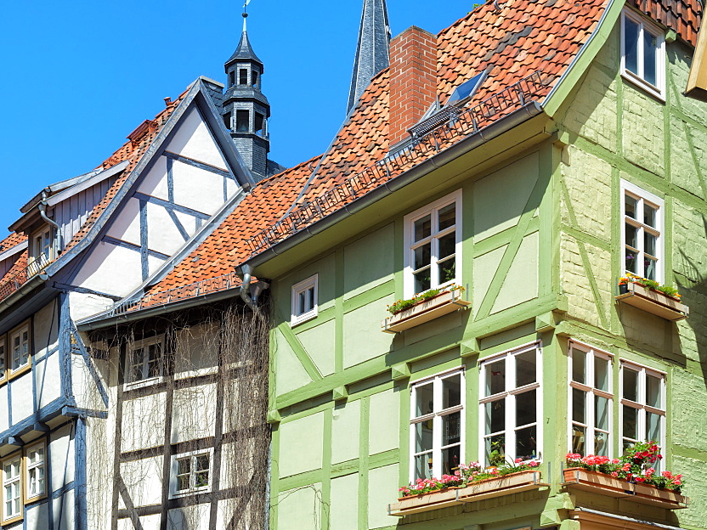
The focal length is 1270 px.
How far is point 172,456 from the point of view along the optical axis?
65.8ft

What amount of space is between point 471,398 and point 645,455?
6.81ft

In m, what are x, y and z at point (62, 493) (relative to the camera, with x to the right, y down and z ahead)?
(-4.85, 3.82, 21.06)

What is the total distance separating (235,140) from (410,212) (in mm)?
23980

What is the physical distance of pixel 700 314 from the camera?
16189mm

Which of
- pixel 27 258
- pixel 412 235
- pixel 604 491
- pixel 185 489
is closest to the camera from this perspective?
pixel 604 491

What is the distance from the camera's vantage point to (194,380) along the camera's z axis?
789 inches

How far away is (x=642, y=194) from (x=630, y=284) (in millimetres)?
1543

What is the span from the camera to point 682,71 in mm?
17005

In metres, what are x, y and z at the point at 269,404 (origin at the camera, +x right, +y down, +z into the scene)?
(-1.23, 2.05, 18.59)

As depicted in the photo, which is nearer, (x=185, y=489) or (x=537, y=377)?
(x=537, y=377)

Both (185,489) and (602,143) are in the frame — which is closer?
(602,143)

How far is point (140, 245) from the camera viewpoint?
76.0 feet

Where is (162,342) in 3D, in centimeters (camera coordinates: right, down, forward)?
(-313, 128, 2074)

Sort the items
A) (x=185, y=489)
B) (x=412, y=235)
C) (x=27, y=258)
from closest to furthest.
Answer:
(x=412, y=235) < (x=185, y=489) < (x=27, y=258)

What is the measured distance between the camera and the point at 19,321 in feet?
75.4

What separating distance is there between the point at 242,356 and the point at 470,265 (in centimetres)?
519

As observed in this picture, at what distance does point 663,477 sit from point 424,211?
14.8ft

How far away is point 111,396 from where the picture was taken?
69.8 ft

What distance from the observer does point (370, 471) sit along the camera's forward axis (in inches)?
643

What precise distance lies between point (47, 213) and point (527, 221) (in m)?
11.2

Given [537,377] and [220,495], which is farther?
[220,495]

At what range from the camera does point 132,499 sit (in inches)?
801
